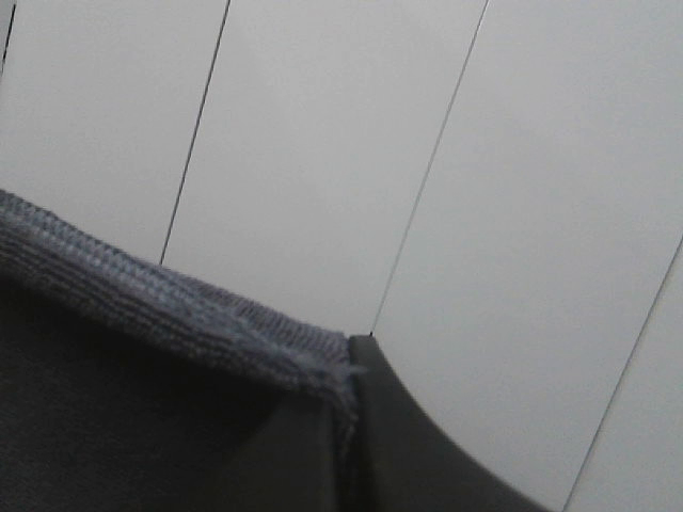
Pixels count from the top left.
Could you check which is nearer to the camera, the spot at pixel 180,29 or the spot at pixel 506,76?

spot at pixel 506,76

Tell me the distance from the viewpoint to the spot at pixel 269,281. [millimetres] Just the number.

612

Which one is closer to the lens, the spot at pixel 107,85 or the spot at pixel 520,271, in this image?

spot at pixel 520,271

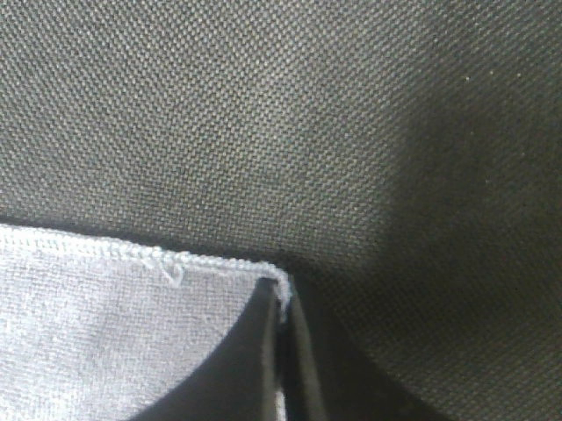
Tell me the distance from the viewpoint to the spot at pixel 528,160. [millimetres] Just the number.

112

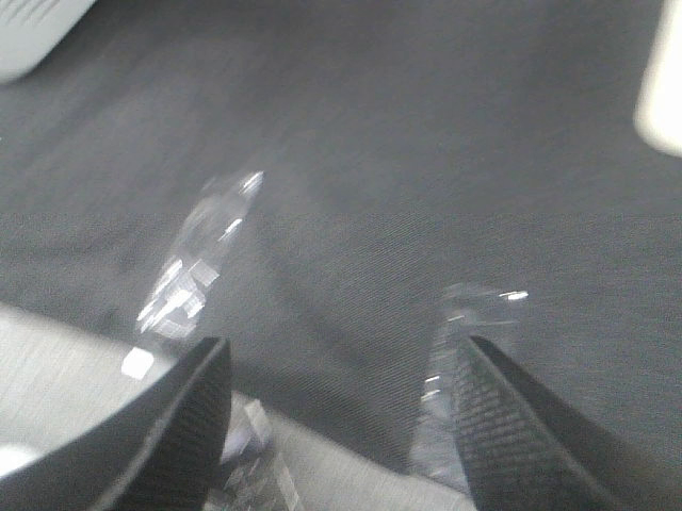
Tell me the distance from the viewpoint to the spot at pixel 279,184. [millimetres] Just the number.

413

